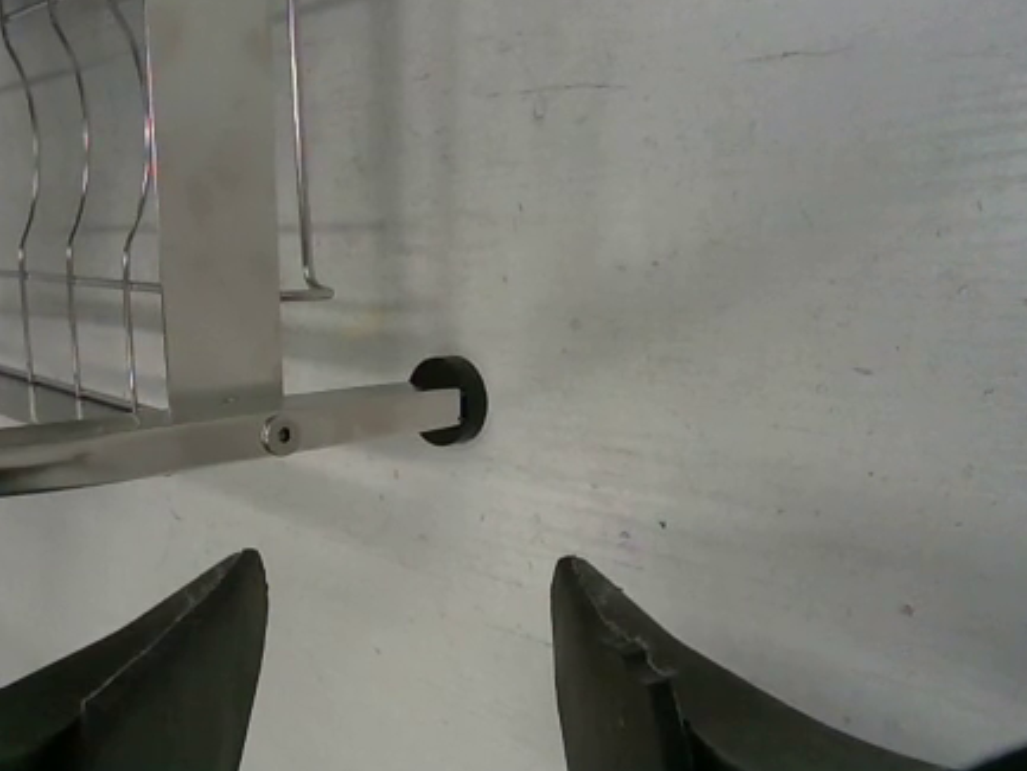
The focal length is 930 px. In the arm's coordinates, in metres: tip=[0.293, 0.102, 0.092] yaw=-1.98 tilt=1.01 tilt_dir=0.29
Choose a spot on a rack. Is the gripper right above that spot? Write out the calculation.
Rack: at (22, 115)
Where the gripper would land: (678, 505)
Error right in the picture ≈ -0.340 m
Error up in the picture ≈ 0.127 m
Picture right, in the arm's axes = (cos(yaw), sin(yaw)) = (cos(-1.98), sin(-1.98)) = (-0.398, -0.917)
Picture up, in the arm's axes = (-sin(yaw), cos(yaw)) = (0.917, -0.398)
Move = error right * picture right + error up * picture up = -0.340 * (-0.398, -0.917) + 0.127 * (0.917, -0.398) = (0.252, 0.261) m
Goal = tip + move = (0.293, 0.102) + (0.252, 0.261) = (0.545, 0.363) m
Distance to move = sqrt(0.252^2 + 0.261^2) = 0.363 m
Lined up (within 0.02 m)? 0.363 >= 0.02, so no
